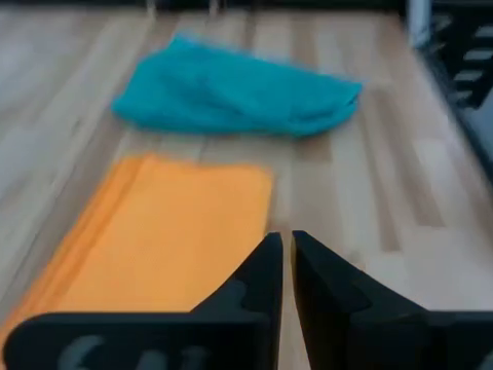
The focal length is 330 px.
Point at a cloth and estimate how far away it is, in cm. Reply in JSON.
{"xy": [203, 90], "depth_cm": 35.8}
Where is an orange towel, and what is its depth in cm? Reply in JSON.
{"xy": [166, 231], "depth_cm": 27.7}
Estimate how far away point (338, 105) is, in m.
0.361
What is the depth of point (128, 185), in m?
0.312
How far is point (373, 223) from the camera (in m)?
0.285
